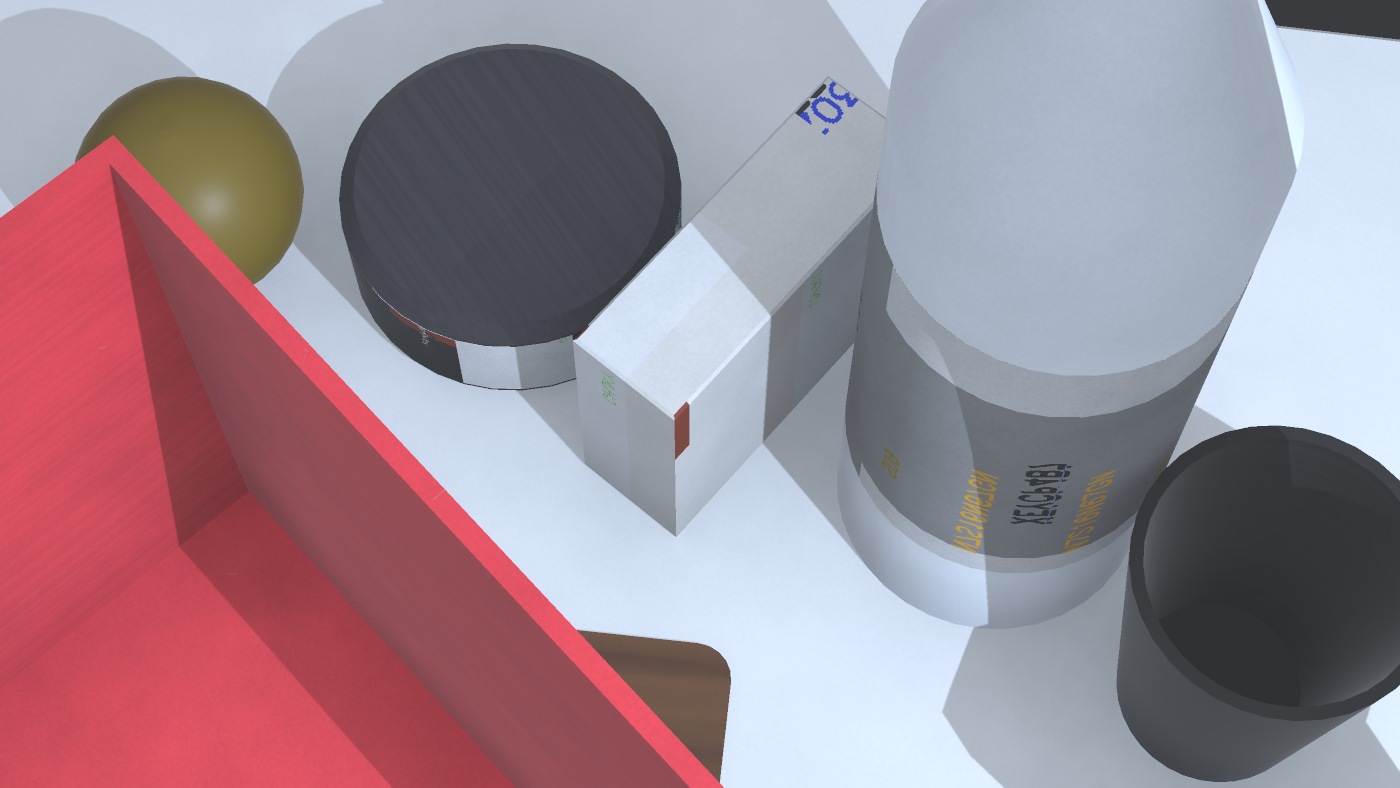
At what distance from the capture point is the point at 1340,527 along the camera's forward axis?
575mm

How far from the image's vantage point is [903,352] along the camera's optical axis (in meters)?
0.519

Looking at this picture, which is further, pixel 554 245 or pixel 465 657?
pixel 554 245

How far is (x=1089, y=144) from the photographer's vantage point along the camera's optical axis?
43.5 centimetres

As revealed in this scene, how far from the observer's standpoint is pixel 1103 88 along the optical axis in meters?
0.427

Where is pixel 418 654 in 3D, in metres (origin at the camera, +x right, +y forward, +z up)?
(-0.064, 0.589, -0.060)

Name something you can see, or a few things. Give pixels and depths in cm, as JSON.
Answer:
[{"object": "can", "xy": [505, 209], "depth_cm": 63.3}]

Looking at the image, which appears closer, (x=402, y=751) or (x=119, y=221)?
(x=119, y=221)

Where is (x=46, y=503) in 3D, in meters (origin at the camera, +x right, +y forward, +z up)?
(-0.143, 0.565, -0.024)

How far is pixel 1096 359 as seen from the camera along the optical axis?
1.584 ft

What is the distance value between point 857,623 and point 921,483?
0.075 m

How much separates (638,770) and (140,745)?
0.627 feet

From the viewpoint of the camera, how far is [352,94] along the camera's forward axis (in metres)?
0.687

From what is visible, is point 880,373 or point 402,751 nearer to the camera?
point 880,373

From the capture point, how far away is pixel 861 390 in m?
0.565

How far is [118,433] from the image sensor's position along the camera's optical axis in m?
0.565

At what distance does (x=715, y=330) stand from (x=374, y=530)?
98 millimetres

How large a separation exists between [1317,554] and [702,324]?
0.150 metres
